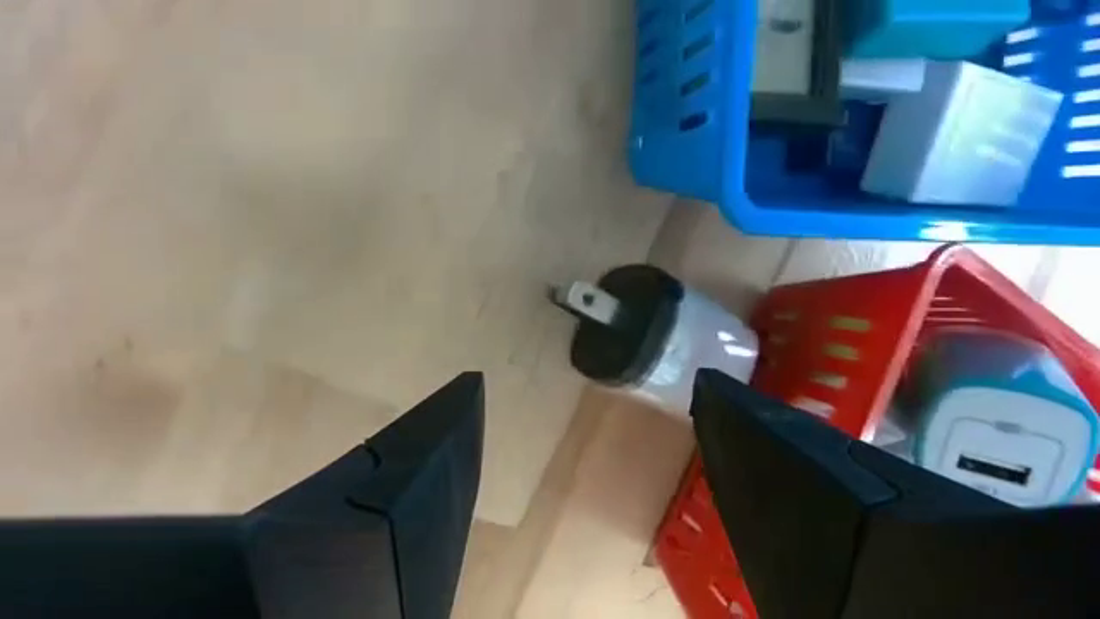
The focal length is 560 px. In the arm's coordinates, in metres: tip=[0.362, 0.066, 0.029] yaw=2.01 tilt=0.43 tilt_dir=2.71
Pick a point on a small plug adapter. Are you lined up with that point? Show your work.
Small plug adapter: at (645, 337)
Where the gripper would land: (536, 362)
Error right in the picture ≈ 0.019 m
Error up in the picture ≈ 0.009 m
Picture right, in the arm's axes = (cos(yaw), sin(yaw)) = (cos(2.01), sin(2.01)) = (-0.425, 0.905)
Picture up, in the arm's axes = (-sin(yaw), cos(yaw)) = (-0.905, -0.425)
Move = error right × picture right + error up × picture up = 0.019 × (-0.425, 0.905) + 0.009 × (-0.905, -0.425) = (-0.016, 0.013) m
Goal = tip + move = (0.362, 0.066) + (-0.016, 0.013) = (0.346, 0.079) m
Length of the move = √((-0.016)² + 0.013²) = 0.021 m
Lined up (within 0.02 m)? 0.021 ≥ 0.02, so no
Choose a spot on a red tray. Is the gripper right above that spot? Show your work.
Red tray: at (808, 372)
Where the gripper would land: (536, 362)
Error right in the picture ≈ 0.062 m
Error up in the picture ≈ 0.000 m
Picture right, in the arm's axes = (cos(yaw), sin(yaw)) = (cos(2.01), sin(2.01)) = (-0.425, 0.905)
Picture up, in the arm's axes = (-sin(yaw), cos(yaw)) = (-0.905, -0.425)
Move = error right × picture right + error up × picture up = 0.062 × (-0.425, 0.905) + 0.000 × (-0.905, -0.425) = (-0.026, 0.056) m
Goal = tip + move = (0.362, 0.066) + (-0.026, 0.056) = (0.336, 0.122) m
Length of the move = √((-0.026)² + 0.056²) = 0.062 m
Lined up (within 0.02 m)? 0.062 ≥ 0.02, so no
